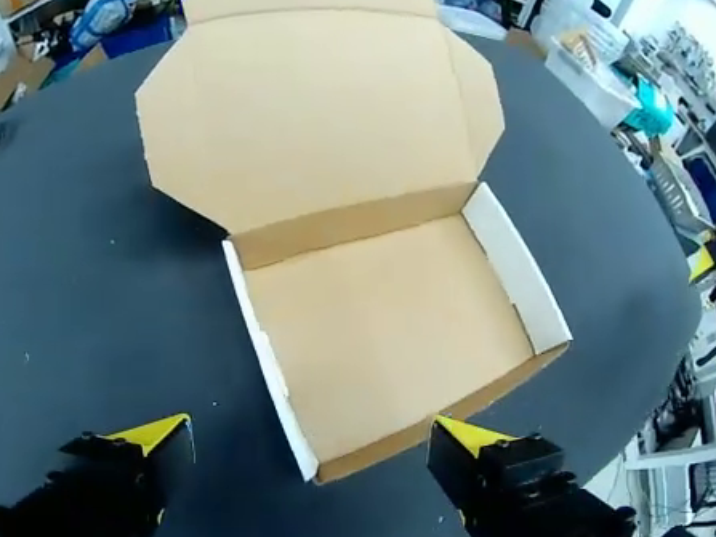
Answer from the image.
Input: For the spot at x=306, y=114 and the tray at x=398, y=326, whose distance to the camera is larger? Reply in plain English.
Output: Comparing how far the spot at x=306, y=114 and the tray at x=398, y=326 are from the camera, the farther is the tray at x=398, y=326.
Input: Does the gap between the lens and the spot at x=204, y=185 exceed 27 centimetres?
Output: no
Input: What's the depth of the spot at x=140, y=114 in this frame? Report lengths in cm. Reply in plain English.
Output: Measured from the camera, the spot at x=140, y=114 is 14.2 centimetres away.
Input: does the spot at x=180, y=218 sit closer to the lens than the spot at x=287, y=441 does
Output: no
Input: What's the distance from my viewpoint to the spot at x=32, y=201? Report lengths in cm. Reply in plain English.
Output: In this image, the depth of the spot at x=32, y=201 is roughly 20.7 centimetres.
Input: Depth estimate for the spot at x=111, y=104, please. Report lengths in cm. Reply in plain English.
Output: From the viewpoint of this photo, the spot at x=111, y=104 is 28.0 centimetres away.
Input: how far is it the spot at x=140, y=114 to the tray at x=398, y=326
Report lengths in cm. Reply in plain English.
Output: The straight-line distance between the spot at x=140, y=114 and the tray at x=398, y=326 is 20.3 centimetres.
